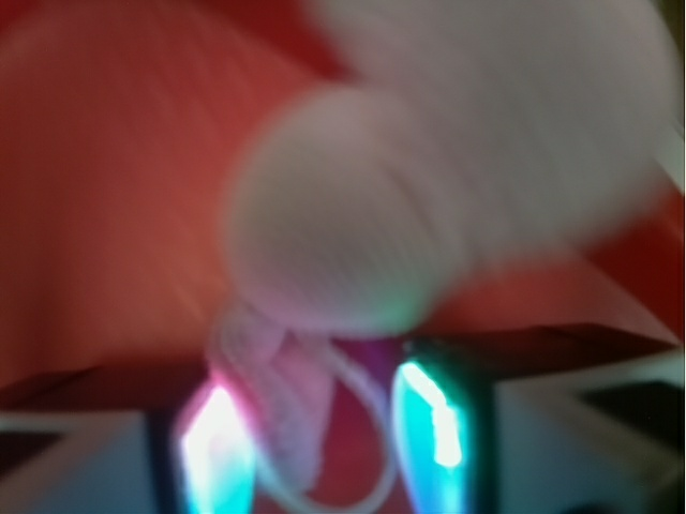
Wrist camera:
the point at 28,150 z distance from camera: 67 mm
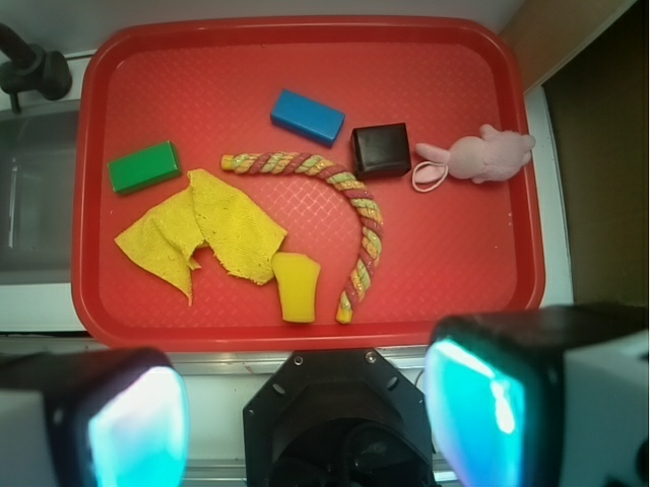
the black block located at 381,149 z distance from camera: 286 mm
